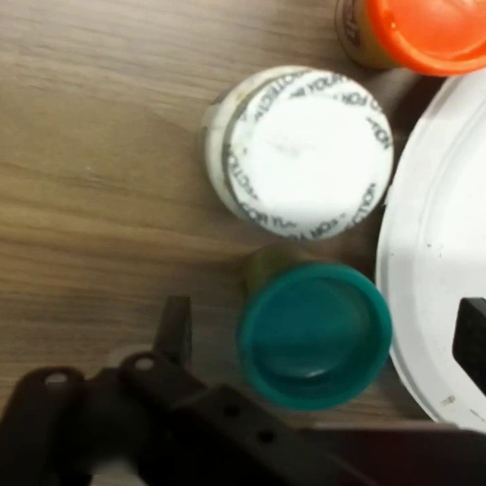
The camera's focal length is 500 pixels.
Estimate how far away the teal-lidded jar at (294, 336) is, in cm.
16.6
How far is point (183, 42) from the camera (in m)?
0.183
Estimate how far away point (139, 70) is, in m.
0.184
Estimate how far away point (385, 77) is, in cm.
19.4
